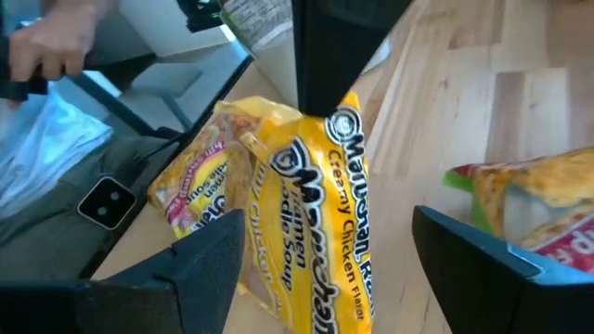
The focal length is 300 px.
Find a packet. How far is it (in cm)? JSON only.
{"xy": [273, 161], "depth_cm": 13.3}
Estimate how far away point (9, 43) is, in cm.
36.8
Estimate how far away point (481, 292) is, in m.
0.069
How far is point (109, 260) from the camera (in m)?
0.300
